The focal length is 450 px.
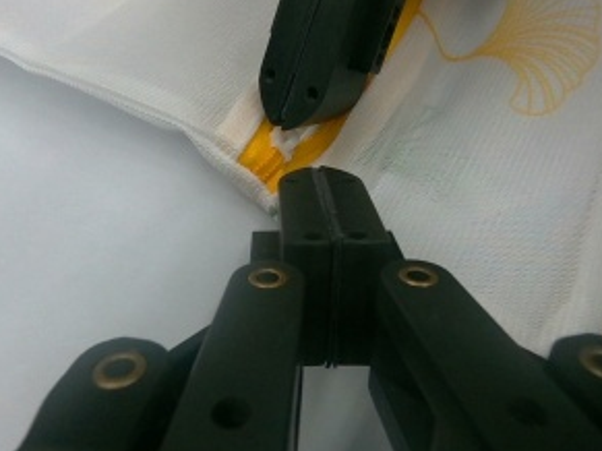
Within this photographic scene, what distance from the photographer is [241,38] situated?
138 mm

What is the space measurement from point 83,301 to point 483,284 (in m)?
0.10

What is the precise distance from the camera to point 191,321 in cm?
10.7

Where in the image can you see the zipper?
(290,147)

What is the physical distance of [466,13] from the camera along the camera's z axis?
14.4 centimetres

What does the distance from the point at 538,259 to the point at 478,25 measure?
0.08 m

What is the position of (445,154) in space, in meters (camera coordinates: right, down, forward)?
(0.039, -0.019, 0.123)

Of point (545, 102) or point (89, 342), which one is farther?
point (545, 102)

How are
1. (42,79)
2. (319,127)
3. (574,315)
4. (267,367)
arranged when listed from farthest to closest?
(42,79) > (319,127) > (574,315) > (267,367)

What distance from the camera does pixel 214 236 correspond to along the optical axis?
117 millimetres

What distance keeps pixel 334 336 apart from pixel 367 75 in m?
0.07

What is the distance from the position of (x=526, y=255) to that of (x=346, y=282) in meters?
0.07

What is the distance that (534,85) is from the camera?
13.1 centimetres

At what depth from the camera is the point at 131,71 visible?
13.5 centimetres

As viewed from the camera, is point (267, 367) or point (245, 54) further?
point (245, 54)

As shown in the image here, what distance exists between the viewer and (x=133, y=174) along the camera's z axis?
0.420 ft

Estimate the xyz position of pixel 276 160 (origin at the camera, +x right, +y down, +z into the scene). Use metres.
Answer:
(-0.006, -0.017, 0.116)

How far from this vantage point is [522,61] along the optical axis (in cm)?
13.6
